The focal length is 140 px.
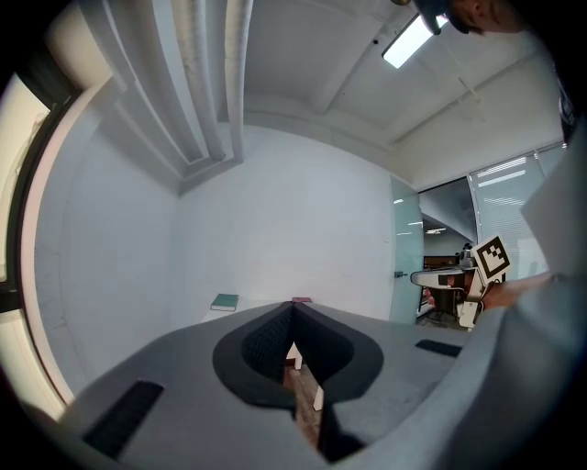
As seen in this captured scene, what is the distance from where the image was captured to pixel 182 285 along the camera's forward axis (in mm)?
978

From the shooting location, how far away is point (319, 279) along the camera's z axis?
1.33 metres

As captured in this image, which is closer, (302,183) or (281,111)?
(302,183)

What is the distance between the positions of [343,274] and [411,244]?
1397 millimetres

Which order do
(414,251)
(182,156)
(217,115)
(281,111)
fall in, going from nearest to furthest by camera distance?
(182,156) → (217,115) → (281,111) → (414,251)

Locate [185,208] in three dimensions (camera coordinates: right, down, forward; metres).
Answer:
(-0.958, -0.232, 1.045)

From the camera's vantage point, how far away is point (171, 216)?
0.94 metres

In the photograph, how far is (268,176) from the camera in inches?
50.44

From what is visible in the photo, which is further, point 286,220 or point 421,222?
point 421,222

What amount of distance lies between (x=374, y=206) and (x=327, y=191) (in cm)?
71.8

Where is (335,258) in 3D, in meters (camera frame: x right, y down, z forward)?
(0.437, 0.246, 1.398)

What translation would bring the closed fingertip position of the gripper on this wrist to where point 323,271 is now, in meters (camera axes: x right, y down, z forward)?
(0.293, 0.312, 1.237)

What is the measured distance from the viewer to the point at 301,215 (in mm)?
1337

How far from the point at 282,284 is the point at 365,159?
1.98 meters

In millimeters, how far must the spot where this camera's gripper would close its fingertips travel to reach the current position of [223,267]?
1181

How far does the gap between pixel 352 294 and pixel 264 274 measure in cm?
100.4

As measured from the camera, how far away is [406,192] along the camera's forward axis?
1.90m

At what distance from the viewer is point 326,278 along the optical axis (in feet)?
4.42

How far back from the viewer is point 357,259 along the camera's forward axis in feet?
4.85

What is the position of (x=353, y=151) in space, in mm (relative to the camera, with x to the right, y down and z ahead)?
(886, -1222, 1768)

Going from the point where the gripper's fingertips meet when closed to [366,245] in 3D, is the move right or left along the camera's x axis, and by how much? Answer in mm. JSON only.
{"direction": "right", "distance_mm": 862}

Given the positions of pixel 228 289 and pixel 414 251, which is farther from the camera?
pixel 414 251

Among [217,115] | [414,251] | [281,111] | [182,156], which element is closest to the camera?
[182,156]

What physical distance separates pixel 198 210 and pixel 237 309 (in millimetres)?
890

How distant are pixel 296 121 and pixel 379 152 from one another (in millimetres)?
1559

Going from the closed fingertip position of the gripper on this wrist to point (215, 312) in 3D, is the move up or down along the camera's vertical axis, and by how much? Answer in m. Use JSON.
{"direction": "down", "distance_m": 0.502}

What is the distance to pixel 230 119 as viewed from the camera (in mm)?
726
